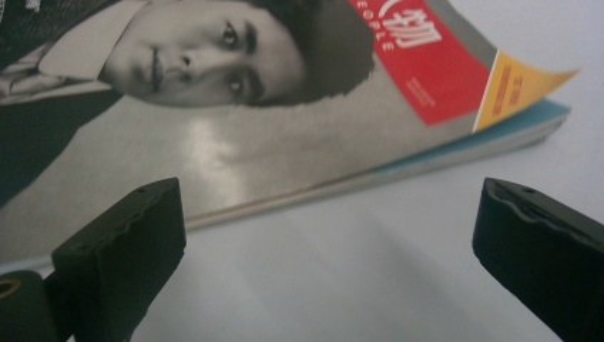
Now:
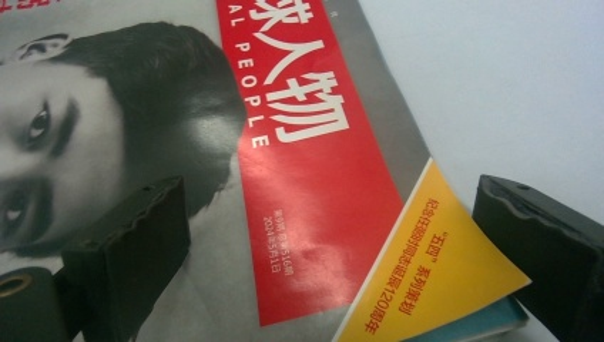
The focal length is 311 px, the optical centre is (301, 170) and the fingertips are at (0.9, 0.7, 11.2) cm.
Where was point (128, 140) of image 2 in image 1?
[299, 44]
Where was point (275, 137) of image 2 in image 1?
[396, 44]
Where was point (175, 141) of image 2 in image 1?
[330, 46]
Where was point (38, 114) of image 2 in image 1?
[225, 29]
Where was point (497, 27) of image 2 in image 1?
out of view
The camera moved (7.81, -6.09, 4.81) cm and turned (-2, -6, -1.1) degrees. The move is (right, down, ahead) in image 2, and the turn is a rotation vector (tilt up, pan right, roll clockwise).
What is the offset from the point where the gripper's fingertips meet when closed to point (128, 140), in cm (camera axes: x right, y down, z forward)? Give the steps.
Same point in image 1: (299, 44)
Lens distortion: small
Corrected for the turn = (299, 44) rotated by (2, 6, 1.1) degrees = (334, 31)
Parallax in x = 334 - 128 = 206 px
Pixels from centre = 334 - 301 = 33 px
Depth = (focal length * move right - pixels from centre * move ahead) / parallax = (311 * 7.81 - 33 * 4.81) / 206 = (2428.91 - 158.73) / 206 = 2270.18 / 206 = 11.0 cm
Right of the camera = (x - centre x) * depth / focal length = (128 - 301) * 11.0 / 311 = -6.1 cm
Down from the camera = (y - centre y) * depth / focal length = (140 - 170) * 11.0 / 311 = -1.1 cm
From the fingertips = (right, down, depth) - fingertips = (-6.1, -1.1, 11.0) - (0.9, 0.7, 11.2) = (-7.0, -1.8, -0.2) cm
Between the fingers? no
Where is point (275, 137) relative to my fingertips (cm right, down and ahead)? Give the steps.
Same point in image 1: (396, 44)
Lens distortion: small
Corrected for the turn = (396, 44) rotated by (2, 6, 1.1) degrees = (437, 28)
Parallax in x = 437 - 275 = 162 px
Pixels from centre = 437 - 301 = 136 px
Depth = (focal length * move right - pixels from centre * move ahead) / parallax = (311 * 7.81 - 136 * 4.81) / 162 = (2428.91 - 654.16) / 162 = 1774.75 / 162 = 11.0 cm
Right of the camera = (x - centre x) * depth / focal length = (275 - 301) * 11.0 / 311 = -0.9 cm
Down from the camera = (y - centre y) * depth / focal length = (137 - 170) * 11.0 / 311 = -1.2 cm
From the fingertips = (right, down, depth) - fingertips = (-0.9, -1.2, 11.0) - (0.9, 0.7, 11.2) = (-1.8, -1.9, -0.2) cm
Between the fingers? maybe
